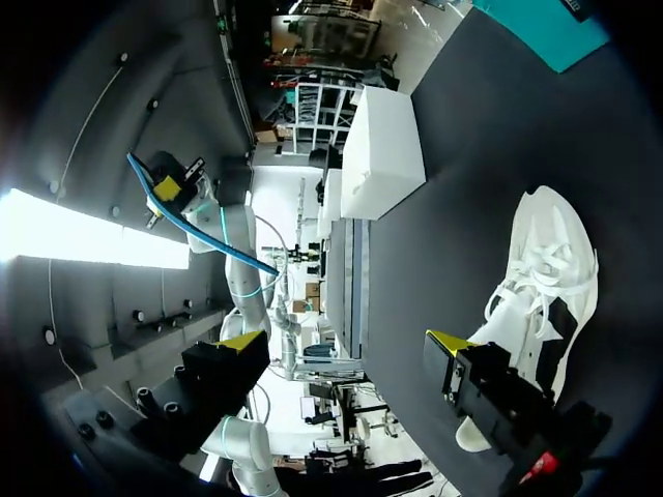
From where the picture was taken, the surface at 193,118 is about 2.7 meters away.
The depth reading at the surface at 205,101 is 2.4 meters.
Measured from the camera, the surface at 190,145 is 2.9 meters away.
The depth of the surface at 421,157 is 0.5 meters.
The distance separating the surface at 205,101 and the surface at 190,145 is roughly 0.9 meters.
